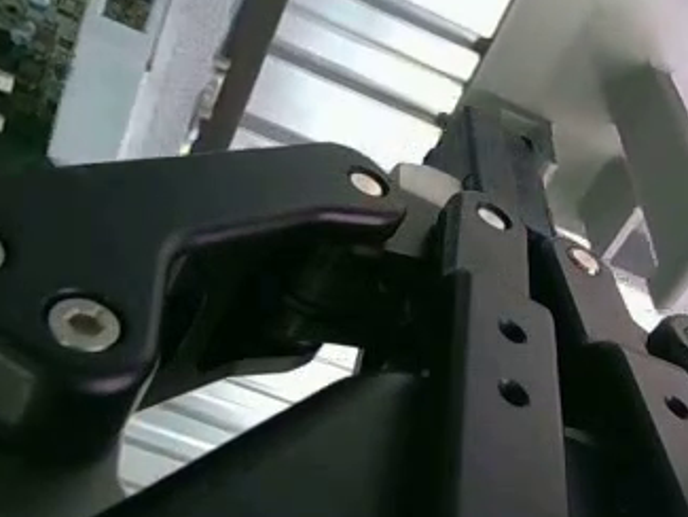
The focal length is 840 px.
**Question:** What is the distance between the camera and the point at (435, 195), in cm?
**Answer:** 13.2 cm.

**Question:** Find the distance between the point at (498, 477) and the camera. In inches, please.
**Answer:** 2.9 in.

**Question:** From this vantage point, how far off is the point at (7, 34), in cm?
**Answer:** 35.4 cm.

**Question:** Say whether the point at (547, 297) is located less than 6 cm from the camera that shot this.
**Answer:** No.

